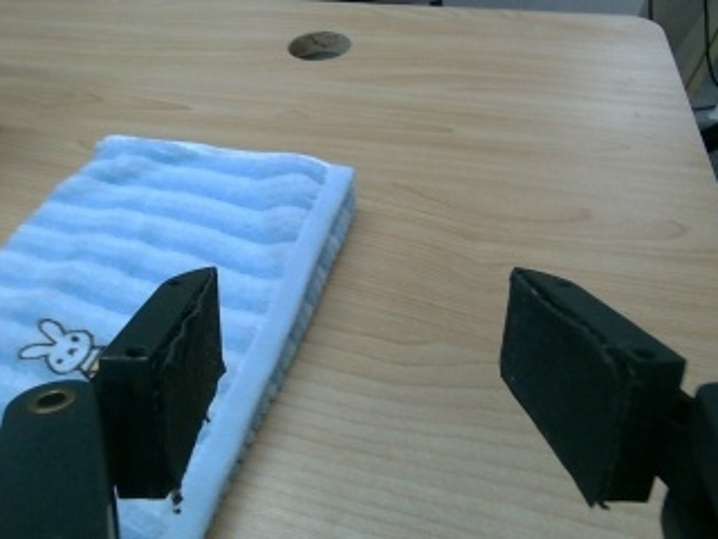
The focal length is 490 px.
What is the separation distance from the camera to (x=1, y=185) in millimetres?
270

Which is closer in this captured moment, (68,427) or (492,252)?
(68,427)

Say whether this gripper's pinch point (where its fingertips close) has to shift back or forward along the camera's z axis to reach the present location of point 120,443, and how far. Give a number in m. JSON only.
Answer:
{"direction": "back", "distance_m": 0.045}

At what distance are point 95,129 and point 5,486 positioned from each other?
31.4 centimetres

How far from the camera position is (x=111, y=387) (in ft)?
0.217

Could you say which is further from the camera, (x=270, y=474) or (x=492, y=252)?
(x=492, y=252)

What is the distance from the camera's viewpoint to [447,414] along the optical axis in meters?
0.180

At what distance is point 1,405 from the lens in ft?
0.541

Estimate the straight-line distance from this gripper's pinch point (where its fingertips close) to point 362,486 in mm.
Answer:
81

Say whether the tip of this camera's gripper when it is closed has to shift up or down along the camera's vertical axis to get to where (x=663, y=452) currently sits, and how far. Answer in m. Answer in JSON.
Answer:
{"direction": "down", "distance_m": 0.018}

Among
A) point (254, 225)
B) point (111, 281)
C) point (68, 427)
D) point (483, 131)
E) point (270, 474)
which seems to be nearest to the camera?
point (68, 427)

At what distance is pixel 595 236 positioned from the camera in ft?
0.778

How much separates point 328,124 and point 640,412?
26.3cm

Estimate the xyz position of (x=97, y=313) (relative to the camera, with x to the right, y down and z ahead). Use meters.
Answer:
(-0.107, 0.018, 0.190)

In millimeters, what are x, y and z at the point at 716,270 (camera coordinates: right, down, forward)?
(155, 0, 224)

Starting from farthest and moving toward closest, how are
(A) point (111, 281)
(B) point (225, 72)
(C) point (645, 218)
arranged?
(B) point (225, 72)
(C) point (645, 218)
(A) point (111, 281)

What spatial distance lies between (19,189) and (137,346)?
0.265 meters

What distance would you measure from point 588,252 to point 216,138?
0.217 metres

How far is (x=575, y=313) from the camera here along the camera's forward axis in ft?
0.272

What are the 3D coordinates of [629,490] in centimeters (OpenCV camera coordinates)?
(4.0, 3.3, 7.5)

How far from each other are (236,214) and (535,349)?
16.8cm

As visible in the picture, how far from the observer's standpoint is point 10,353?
178 mm

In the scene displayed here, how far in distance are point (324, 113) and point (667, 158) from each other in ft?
0.642

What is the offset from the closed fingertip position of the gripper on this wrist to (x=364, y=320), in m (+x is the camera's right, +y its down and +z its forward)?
(0.002, 0.013, 0.094)

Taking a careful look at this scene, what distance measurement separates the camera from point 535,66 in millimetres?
345

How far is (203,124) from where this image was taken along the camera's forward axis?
0.306m

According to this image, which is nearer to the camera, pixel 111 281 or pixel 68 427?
pixel 68 427
